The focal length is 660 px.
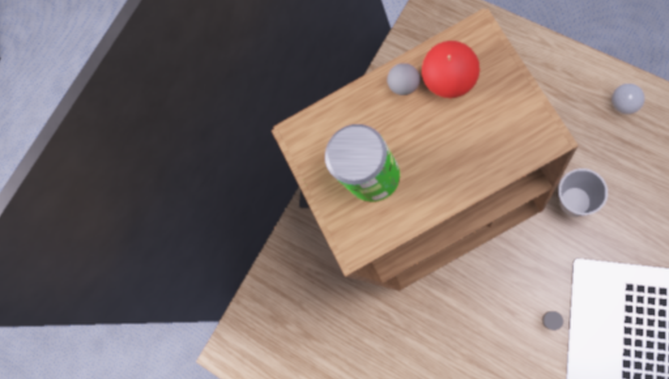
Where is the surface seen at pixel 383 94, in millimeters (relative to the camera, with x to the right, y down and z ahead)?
(62, -120, 824)

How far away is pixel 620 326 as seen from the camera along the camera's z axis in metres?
1.170

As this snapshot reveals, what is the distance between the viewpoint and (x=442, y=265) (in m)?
1.264

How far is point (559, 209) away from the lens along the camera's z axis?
124.0 centimetres

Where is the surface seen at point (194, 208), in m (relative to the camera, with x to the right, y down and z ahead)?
(-0.287, 0.037, 1.378)

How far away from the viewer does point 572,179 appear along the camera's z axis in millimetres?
1185

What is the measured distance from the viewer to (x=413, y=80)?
2.573 feet

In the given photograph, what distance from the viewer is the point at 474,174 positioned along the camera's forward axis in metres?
0.780

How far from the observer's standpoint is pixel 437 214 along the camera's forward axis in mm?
782

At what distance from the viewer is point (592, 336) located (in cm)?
117.8

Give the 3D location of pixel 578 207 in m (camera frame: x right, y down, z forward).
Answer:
(0.462, 0.034, 1.230)

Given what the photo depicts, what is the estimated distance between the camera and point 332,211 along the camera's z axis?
81.1 centimetres
